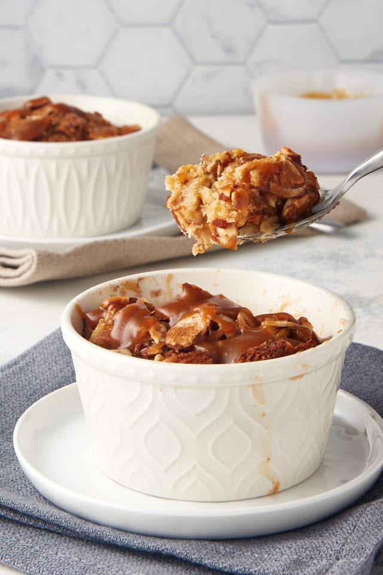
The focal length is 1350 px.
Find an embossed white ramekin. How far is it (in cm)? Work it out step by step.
Location: (212, 400)
Edges: (85, 414), (339, 376)
Span in the image = √((339 − 85)² + (414 − 376)²) = 257 px
Real span ≈ 8.9 cm
Depth = focal length × real span / span in the image = 1350 × 8.9 / 257 = 46.8 cm
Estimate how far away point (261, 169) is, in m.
0.513
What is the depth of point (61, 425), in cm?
51.8
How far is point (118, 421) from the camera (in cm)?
47.0
